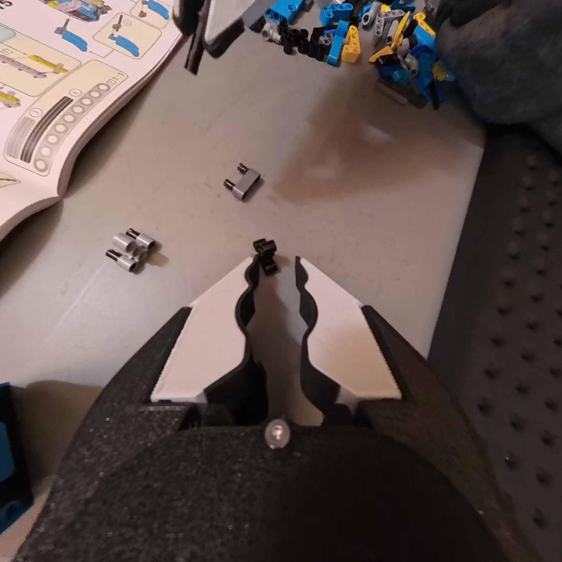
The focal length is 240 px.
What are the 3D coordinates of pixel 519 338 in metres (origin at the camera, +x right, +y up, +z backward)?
(0.157, -0.038, -0.155)

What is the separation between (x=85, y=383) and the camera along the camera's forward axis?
12.4 cm

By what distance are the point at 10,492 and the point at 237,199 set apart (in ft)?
0.587

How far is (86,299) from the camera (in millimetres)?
133

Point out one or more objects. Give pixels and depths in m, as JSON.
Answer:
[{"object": "black perforated mat", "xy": [517, 334], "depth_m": 0.155}, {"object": "small black connector", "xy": [265, 255], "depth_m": 0.151}]

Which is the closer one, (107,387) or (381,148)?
(107,387)

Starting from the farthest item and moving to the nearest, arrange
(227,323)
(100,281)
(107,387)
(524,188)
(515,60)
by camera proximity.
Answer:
(524,188)
(515,60)
(100,281)
(227,323)
(107,387)

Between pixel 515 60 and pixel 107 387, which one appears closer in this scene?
pixel 107 387

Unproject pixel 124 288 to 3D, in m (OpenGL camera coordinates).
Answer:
(-0.092, -0.004, -0.138)

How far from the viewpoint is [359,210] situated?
0.587ft

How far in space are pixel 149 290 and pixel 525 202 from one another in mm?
278

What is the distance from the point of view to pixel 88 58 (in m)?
0.157

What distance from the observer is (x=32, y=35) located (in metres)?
0.152

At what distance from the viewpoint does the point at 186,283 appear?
14.5 centimetres

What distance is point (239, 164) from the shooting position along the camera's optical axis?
0.162 meters

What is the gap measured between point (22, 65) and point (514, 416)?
36.5 centimetres

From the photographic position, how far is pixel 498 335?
0.153 m

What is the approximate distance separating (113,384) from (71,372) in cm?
8.9
